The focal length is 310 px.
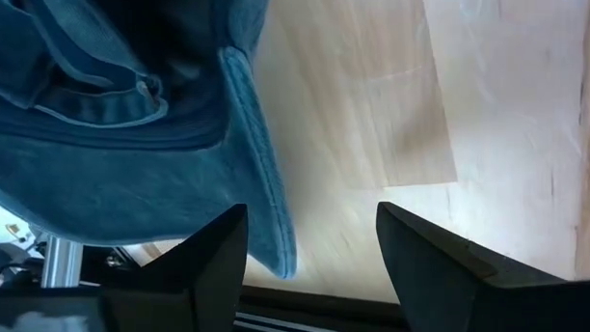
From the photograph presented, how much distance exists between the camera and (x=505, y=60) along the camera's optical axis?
0.282ft

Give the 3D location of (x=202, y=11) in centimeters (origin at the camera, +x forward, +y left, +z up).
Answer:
(10.9, 3.2, 5.4)

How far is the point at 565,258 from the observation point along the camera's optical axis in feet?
0.374

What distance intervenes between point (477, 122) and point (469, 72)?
0.054 feet

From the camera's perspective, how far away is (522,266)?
64 mm

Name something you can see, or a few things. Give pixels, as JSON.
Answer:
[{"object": "brim", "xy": [266, 203]}]

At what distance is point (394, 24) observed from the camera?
9.1 cm

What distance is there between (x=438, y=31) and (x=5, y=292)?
4.10 inches

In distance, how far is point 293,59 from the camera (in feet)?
0.360

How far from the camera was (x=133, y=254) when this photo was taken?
0.902 ft

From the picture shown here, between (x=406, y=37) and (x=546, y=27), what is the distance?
33 mm

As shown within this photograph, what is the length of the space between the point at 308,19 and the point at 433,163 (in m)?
0.065

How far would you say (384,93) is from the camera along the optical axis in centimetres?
10.4

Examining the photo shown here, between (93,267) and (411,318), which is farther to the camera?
(93,267)

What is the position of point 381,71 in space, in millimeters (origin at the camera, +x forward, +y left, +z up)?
(101, -28, 30)

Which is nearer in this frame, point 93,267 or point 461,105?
point 461,105

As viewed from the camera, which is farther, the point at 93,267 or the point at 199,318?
the point at 93,267

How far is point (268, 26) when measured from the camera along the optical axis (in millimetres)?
106
